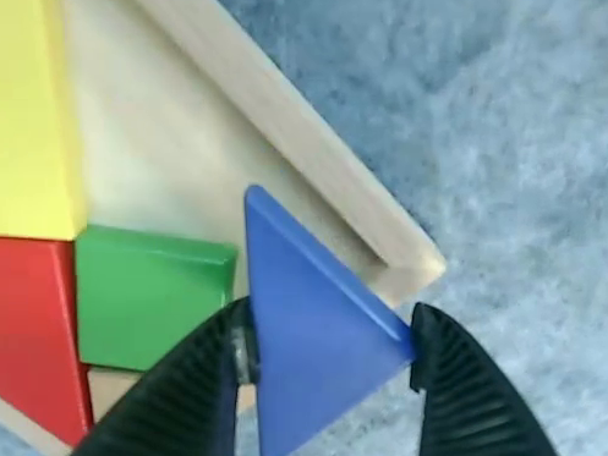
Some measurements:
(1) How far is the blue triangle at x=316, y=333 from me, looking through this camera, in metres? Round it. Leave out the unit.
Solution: 0.11
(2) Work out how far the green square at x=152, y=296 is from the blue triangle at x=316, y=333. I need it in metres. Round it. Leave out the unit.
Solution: 0.04
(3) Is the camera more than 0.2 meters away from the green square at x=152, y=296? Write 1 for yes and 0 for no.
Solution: 0
